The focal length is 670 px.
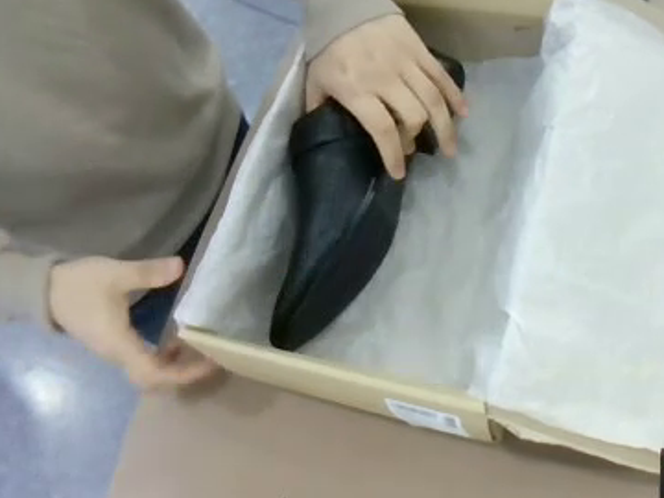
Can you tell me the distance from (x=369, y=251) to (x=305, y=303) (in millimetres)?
61

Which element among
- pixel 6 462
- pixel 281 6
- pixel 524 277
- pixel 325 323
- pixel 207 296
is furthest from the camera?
pixel 281 6

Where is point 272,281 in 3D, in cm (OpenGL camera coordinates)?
(-4.7, -2.5, -52.1)

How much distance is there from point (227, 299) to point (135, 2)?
29.7 centimetres

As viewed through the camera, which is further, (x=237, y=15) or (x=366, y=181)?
(x=237, y=15)

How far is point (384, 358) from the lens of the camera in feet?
1.707

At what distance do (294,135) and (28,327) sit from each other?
5.493 feet

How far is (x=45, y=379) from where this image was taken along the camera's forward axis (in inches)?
70.74

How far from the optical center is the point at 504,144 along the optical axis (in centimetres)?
57.3

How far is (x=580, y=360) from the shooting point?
38.3 centimetres

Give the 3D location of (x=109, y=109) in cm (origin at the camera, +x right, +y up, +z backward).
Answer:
(-20.7, 12.8, -59.0)

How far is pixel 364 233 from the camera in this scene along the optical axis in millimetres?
470

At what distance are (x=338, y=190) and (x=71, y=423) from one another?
1535 mm

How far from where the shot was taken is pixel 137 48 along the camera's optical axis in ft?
1.926

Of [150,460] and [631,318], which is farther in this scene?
[150,460]

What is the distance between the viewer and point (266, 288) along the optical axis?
518mm

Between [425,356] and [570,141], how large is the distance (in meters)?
0.199

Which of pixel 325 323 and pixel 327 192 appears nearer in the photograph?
pixel 327 192

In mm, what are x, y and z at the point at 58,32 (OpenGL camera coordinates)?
(-230, 178, -506)

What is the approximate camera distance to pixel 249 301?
1.674 ft

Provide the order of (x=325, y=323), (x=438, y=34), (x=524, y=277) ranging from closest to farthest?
1. (x=524, y=277)
2. (x=325, y=323)
3. (x=438, y=34)

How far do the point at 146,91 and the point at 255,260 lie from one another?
231 mm

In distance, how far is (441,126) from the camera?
1.601ft
